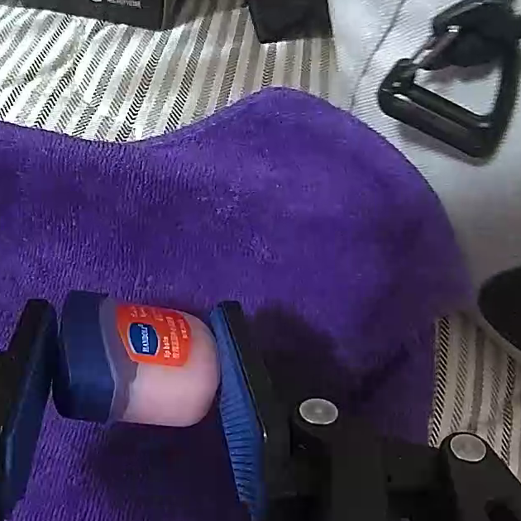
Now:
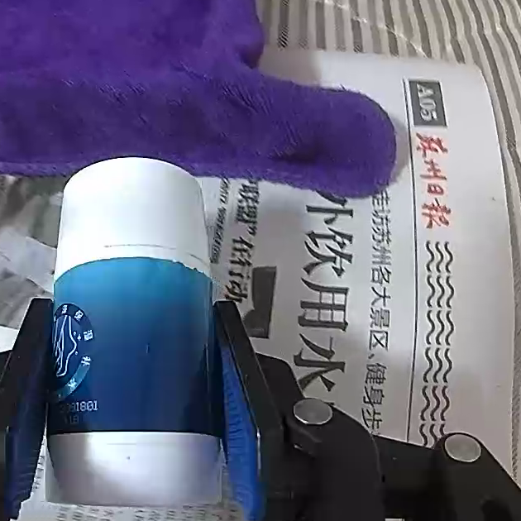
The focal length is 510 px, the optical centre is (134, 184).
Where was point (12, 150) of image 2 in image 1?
out of view
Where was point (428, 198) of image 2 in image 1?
out of view
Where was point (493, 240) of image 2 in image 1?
out of view
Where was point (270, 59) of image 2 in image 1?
out of view
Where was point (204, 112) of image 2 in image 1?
out of view
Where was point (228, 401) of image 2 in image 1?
on the gripper
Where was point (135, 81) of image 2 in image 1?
out of view
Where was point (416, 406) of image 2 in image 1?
out of view
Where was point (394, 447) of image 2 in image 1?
on the gripper
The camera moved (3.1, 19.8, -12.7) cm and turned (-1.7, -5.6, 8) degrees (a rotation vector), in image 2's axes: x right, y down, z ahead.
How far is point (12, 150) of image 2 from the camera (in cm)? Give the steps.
Same point in image 1: out of view, so can't triangulate
Estimated depth: about 17.5 cm
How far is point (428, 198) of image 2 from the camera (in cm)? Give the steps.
Same point in image 1: out of view, so can't triangulate
Estimated depth: about 14.6 cm
